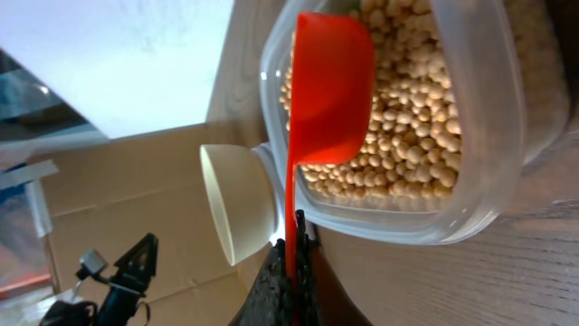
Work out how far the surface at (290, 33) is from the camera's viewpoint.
164 mm
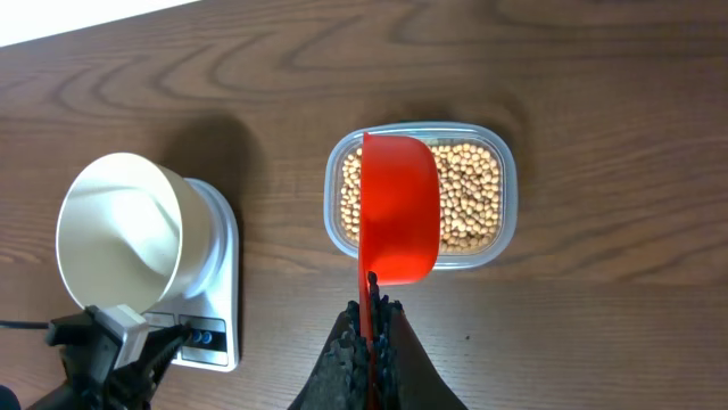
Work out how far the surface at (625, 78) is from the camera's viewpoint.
332 mm
